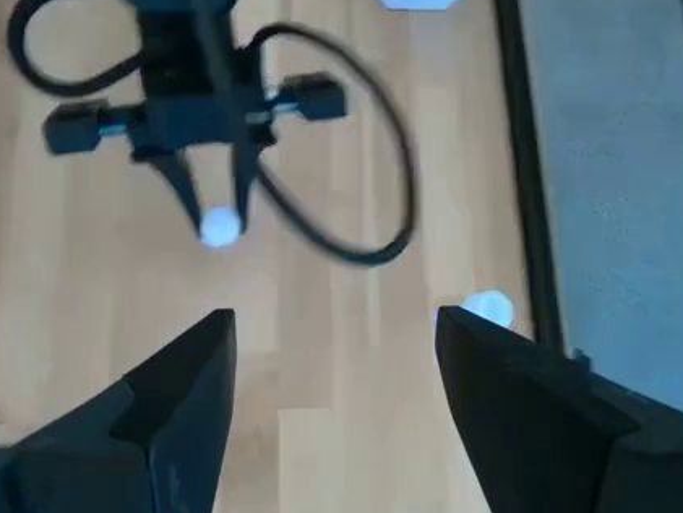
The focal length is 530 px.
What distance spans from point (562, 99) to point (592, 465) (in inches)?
67.46

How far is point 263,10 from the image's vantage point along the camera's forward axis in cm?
52.5

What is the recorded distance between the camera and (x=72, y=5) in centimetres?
47.6

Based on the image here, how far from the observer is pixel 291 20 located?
0.53m

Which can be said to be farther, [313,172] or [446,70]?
[446,70]

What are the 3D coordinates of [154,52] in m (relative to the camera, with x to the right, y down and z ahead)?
(-0.097, -0.106, 0.261)

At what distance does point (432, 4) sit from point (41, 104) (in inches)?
15.88

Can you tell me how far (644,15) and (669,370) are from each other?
1109 millimetres

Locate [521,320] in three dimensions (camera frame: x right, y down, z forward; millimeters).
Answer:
(169, 60, 517)

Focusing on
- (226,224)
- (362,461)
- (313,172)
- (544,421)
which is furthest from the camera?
(313,172)

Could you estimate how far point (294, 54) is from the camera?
1.713ft

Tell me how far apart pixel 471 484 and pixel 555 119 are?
134.9 cm

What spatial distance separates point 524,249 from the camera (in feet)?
1.75

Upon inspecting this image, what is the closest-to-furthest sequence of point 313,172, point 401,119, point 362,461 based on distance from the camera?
point 362,461, point 313,172, point 401,119

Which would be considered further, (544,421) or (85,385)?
(85,385)

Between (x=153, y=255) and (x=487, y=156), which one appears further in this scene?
(x=487, y=156)

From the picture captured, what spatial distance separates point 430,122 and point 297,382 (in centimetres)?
29.0

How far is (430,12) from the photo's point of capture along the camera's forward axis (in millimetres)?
572

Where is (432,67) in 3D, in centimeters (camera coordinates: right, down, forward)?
(9.4, -19.9, 55.7)

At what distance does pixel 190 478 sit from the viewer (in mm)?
72

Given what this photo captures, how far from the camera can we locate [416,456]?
1.524 feet

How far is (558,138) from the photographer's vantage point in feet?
5.11

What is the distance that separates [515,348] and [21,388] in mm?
431
